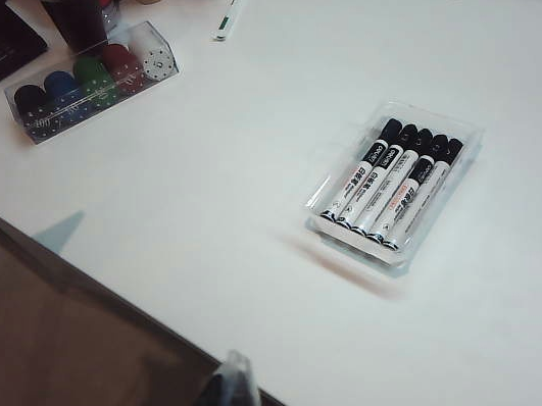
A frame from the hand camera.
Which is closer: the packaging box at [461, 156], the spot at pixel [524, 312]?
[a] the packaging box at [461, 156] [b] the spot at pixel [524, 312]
[b] the spot at pixel [524, 312]
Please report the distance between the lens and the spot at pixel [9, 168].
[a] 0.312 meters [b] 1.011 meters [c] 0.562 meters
[c] 0.562 meters
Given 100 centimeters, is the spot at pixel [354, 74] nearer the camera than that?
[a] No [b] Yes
[b] Yes
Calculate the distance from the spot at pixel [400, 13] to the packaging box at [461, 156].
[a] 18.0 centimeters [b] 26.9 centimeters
[b] 26.9 centimeters
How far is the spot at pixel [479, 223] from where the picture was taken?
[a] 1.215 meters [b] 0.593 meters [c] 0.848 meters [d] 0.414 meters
[d] 0.414 meters
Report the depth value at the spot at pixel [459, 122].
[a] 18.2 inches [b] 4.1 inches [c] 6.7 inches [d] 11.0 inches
[a] 18.2 inches
